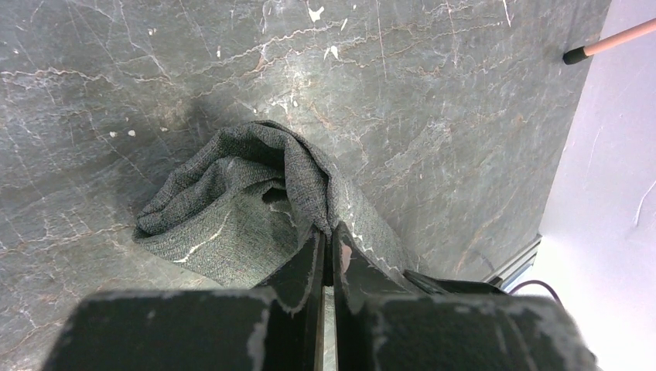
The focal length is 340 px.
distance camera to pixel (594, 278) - 66.5 cm.
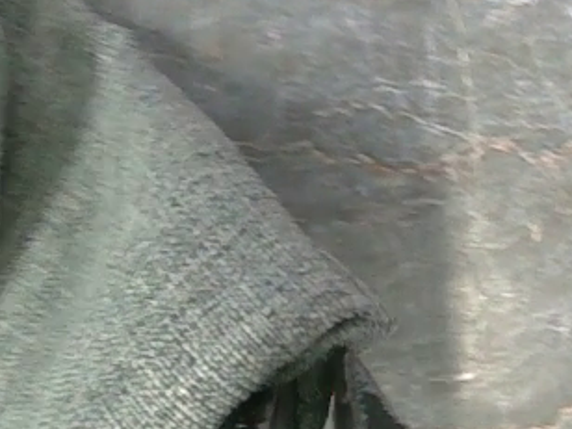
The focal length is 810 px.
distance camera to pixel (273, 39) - 17.3 cm.
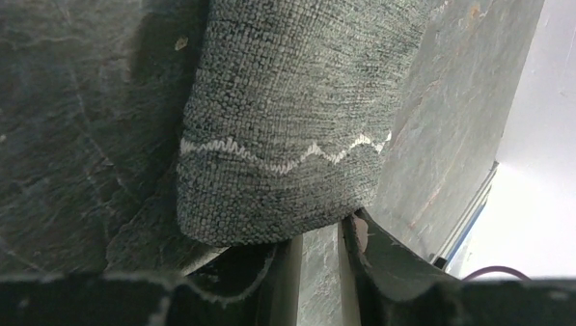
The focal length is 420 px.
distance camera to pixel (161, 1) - 8.3 cm.
